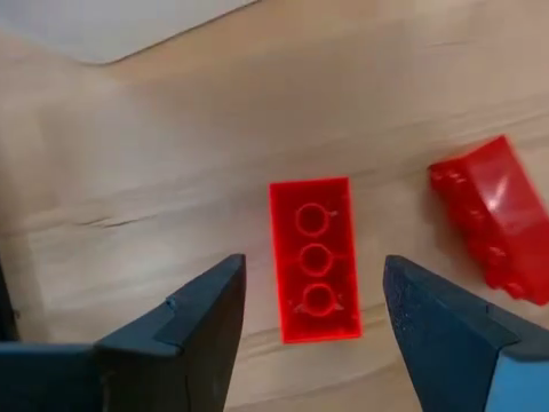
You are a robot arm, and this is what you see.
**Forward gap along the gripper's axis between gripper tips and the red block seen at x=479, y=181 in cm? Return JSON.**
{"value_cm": 3.5}

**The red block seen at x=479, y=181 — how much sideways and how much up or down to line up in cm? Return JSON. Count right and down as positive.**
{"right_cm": 6.1, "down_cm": -1.9}

